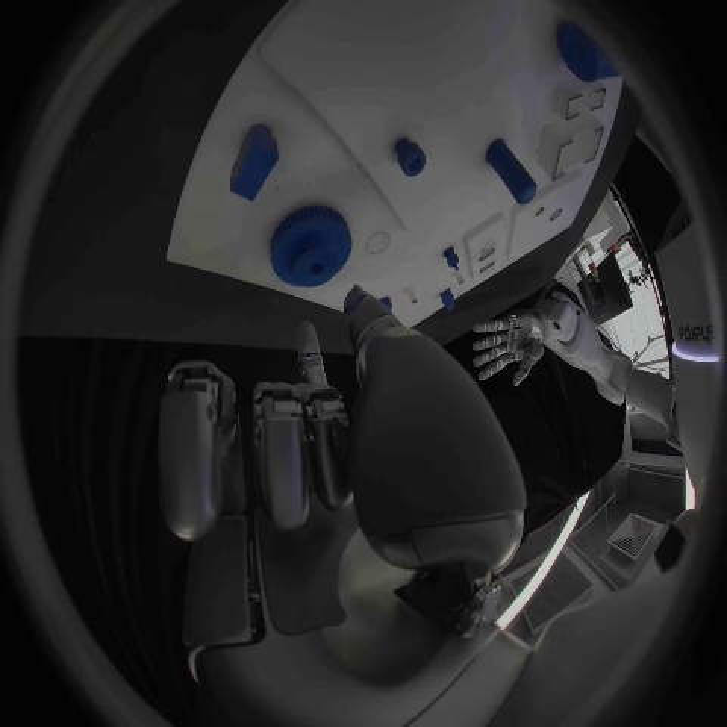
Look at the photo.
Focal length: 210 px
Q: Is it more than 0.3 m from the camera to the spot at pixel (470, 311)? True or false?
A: true
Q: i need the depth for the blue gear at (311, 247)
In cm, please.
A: 12.2 cm
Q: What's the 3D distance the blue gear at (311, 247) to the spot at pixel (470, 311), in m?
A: 0.459 m
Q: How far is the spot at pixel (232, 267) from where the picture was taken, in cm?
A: 12.9 cm
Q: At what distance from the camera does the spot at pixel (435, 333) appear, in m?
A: 0.515 m
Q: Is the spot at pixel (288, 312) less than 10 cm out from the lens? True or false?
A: false
